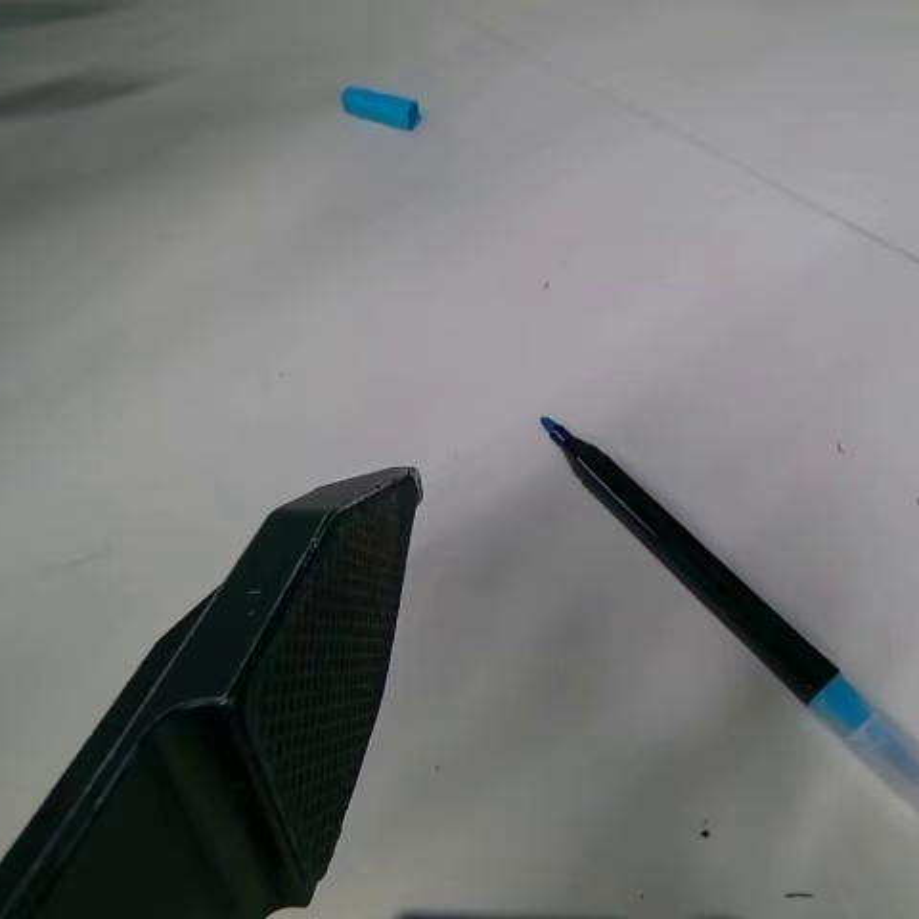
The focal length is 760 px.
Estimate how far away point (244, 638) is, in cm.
6.2
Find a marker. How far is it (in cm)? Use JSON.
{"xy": [793, 659], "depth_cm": 18.4}
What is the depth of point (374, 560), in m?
0.09
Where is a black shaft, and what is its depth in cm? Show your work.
Location: (728, 598)
Edge pixels: (557, 431), (821, 686)
Size in the image = sqrt((821 - 557)^2 + (686 - 431)^2) = 367 px
True size: about 10.1 cm
Depth = focal length * true size / size in the image = 760 * 10.1 / 367 = 20.9 cm
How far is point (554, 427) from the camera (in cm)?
22.7
